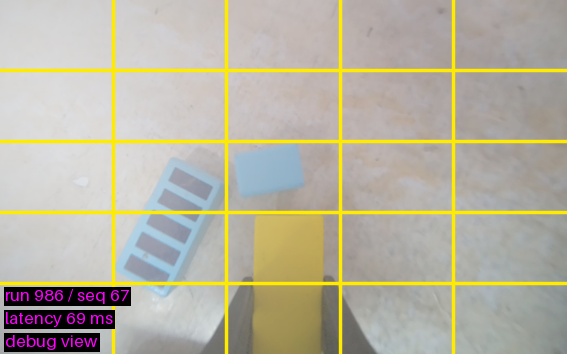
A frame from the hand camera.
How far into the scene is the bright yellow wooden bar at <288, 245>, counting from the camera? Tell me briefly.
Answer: Looks like 0.084 meters.
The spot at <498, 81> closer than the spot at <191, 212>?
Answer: nope
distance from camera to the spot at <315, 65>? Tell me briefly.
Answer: Estimated at 0.120 meters.
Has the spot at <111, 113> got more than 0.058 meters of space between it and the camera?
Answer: yep
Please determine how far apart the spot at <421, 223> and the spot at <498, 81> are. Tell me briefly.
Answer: 0.096 meters
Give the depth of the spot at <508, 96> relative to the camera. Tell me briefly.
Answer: Looks like 0.122 meters.
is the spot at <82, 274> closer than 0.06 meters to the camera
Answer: nope
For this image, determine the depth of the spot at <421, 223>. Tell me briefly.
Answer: About 0.115 meters from the camera.
